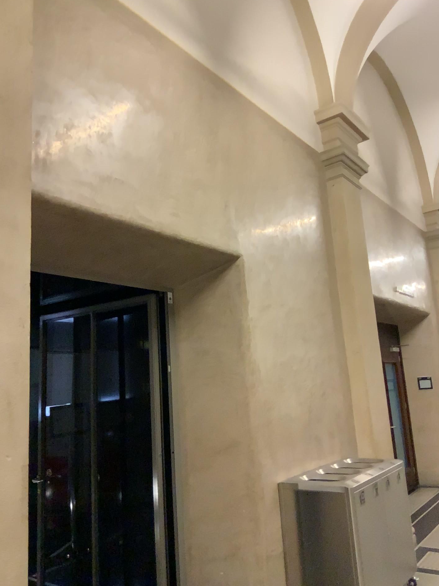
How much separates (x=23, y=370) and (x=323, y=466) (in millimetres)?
3081

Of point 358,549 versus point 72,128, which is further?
point 358,549

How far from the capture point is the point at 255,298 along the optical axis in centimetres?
393

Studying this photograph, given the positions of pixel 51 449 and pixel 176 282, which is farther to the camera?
pixel 51 449

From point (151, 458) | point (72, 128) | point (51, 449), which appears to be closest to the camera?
point (72, 128)

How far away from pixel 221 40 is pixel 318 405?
10.9 ft

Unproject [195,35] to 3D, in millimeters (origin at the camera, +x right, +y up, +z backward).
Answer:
(-189, 2024, -3854)

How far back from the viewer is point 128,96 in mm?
3101

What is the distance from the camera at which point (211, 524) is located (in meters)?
3.62

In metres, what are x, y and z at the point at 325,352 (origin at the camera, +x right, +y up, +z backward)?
(1.04, -0.58, -4.85)

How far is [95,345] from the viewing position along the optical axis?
168 inches

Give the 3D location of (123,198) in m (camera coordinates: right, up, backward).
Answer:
(-0.57, 0.56, -2.92)

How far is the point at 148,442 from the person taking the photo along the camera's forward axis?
12.6ft

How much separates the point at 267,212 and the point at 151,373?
67.0 inches

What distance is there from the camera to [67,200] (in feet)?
8.52

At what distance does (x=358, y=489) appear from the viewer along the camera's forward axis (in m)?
3.53

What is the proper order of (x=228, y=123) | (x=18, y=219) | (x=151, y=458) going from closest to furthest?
(x=18, y=219), (x=151, y=458), (x=228, y=123)

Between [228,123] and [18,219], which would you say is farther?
[228,123]

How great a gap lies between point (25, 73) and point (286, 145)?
3.09 metres

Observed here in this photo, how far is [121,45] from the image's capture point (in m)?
3.12

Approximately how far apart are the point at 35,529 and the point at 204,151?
11.2 feet

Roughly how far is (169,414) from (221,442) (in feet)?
1.50

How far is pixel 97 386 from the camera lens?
4225 mm
